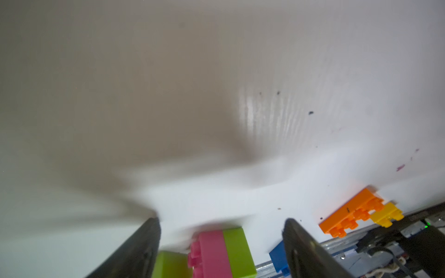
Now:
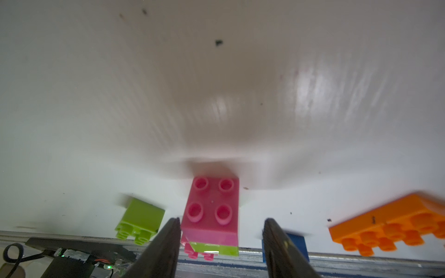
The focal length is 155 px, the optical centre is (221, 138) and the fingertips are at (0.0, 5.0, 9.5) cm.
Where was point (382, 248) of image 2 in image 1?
[351, 228]
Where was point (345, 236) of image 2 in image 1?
[332, 226]
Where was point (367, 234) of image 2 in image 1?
[345, 221]
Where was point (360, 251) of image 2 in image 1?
[341, 234]
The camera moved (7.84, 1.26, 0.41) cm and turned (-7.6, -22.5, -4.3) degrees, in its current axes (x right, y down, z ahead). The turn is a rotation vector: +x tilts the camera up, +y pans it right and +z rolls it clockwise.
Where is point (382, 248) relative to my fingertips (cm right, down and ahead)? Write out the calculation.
Same point in image 1: (351, 228)
Lens distortion: small
Without the rotation = (351, 228) rotated by (7.6, 22.5, 4.3) degrees = (478, 261)
Disparity in x = 478 − 382 = 96 px
Pixels from centre = 478 − 221 = 257 px
Depth = (focal length × move right − pixels from centre × move ahead) ÷ disparity = (155 × 7.84 − 257 × 0.41) ÷ 96 = (1215.2 − 105.37) ÷ 96 = 1109.83 ÷ 96 = 11.6 cm
Right of the camera ≈ 12.2 cm
Down from the camera ≈ 7.7 cm
Offset = (right, down, depth) − fingertips = (12.2, 7.7, 11.6) − (0.0, 5.0, 9.5) = (12.2, 2.7, 2.1) cm
Would closing now pinch that exact spot? no
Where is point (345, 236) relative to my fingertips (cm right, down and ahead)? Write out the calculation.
Same point in image 1: (332, 226)
Lens distortion: small
Without the rotation = (332, 226) rotated by (7.6, 22.5, 4.3) degrees = (438, 248)
Disparity in x = 438 − 345 = 93 px
Pixels from centre = 438 − 221 = 217 px
Depth = (focal length × move right − pixels from centre × move ahead) ÷ disparity = (155 × 7.84 − 217 × 0.41) ÷ 93 = (1215.2 − 88.97) ÷ 93 = 1126.23 ÷ 93 = 12.1 cm
Right of the camera ≈ 9.8 cm
Down from the camera ≈ 7.1 cm
Offset = (right, down, depth) − fingertips = (9.8, 7.1, 12.1) − (0.0, 5.0, 9.5) = (9.8, 2.1, 2.6) cm
Would closing now pinch that exact spot? no
